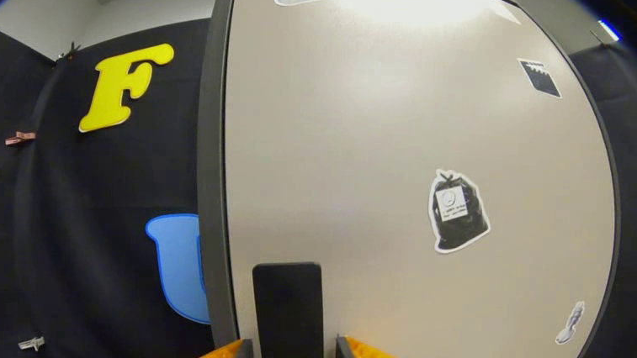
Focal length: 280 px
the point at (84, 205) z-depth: 54.9 centimetres
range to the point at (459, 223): 16.8 centimetres
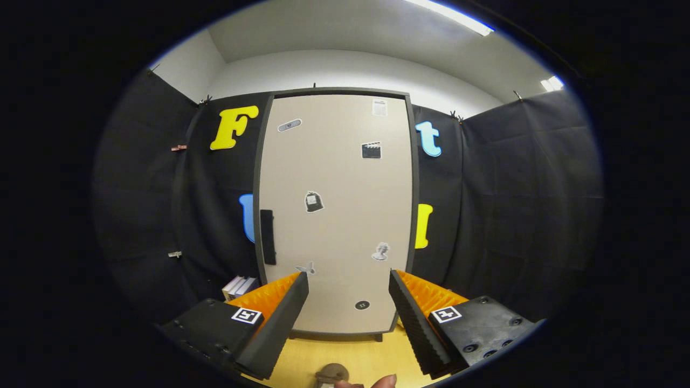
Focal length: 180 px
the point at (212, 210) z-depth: 68.5 centimetres
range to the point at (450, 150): 115.0 centimetres
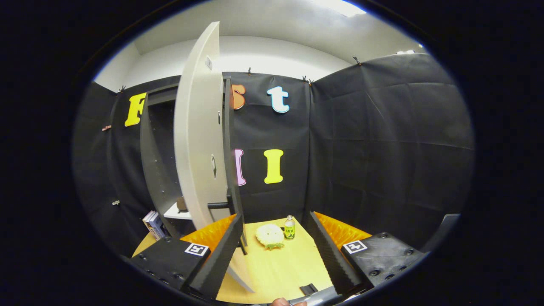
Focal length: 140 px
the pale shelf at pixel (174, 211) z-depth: 47.5 centimetres
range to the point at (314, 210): 135.0 centimetres
